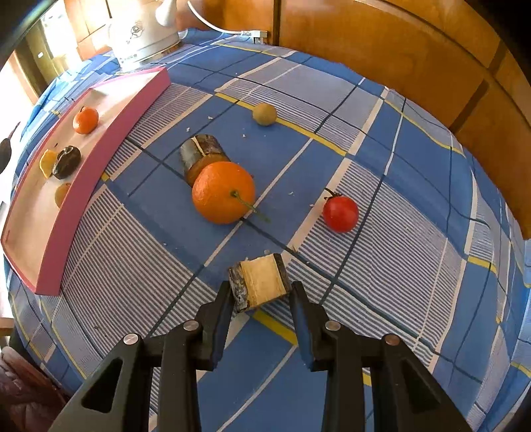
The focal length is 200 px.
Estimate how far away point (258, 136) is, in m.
0.177
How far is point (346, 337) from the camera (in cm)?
6.8
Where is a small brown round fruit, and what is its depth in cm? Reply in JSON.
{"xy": [265, 114], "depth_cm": 16.9}
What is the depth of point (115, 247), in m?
0.134
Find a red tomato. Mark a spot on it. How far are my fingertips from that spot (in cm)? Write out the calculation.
Where the fingertips would meet: pixel (262, 288), depth ≈ 12.9 cm
Red tomato: pixel (341, 213), depth ≈ 13.0 cm
Ahead = object depth - fingertip depth = 13.0 - 12.9 = 0.1 cm
Right of the fingertips ≈ 5.3 cm
Down from the fingertips ≈ -4.9 cm
Total distance = √(ahead² + right² + down²) = √(0.1² + 5.3² + (-4.9)²) = 7.2 cm
